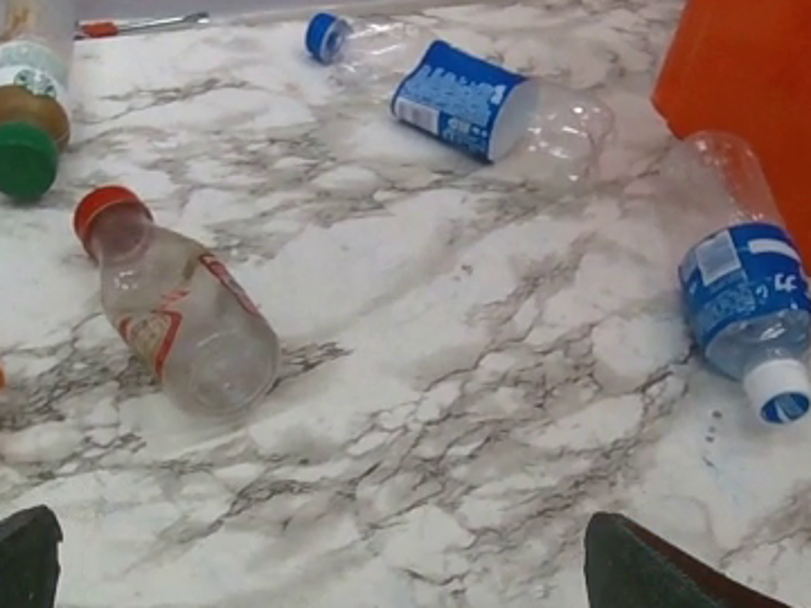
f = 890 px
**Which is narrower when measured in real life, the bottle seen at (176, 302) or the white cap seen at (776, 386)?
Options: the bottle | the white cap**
the white cap

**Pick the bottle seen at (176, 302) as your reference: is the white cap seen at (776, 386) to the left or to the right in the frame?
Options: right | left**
right

